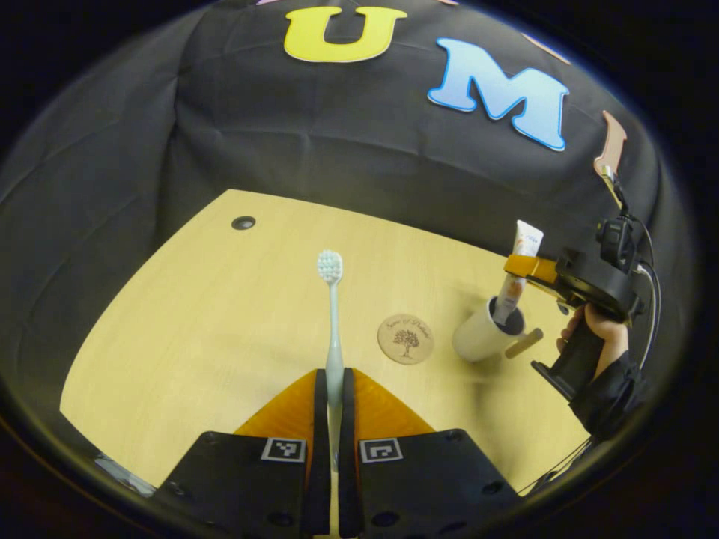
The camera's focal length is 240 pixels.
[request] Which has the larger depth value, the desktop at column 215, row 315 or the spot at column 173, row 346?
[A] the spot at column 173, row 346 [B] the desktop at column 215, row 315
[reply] [B]
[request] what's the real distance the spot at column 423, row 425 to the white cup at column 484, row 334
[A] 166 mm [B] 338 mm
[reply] [B]
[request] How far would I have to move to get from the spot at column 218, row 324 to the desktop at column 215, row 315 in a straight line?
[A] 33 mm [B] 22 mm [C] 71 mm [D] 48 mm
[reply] [B]
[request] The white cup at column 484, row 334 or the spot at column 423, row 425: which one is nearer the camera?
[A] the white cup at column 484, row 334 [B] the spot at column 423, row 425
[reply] [B]
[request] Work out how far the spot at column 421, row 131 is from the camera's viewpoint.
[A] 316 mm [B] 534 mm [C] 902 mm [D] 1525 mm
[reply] [B]
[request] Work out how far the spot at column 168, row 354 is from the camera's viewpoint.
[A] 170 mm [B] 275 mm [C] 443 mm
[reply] [B]
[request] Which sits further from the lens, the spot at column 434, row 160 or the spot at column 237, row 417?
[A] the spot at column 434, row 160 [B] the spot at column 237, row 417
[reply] [A]
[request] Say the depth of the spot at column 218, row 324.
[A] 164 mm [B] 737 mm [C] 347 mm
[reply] [C]
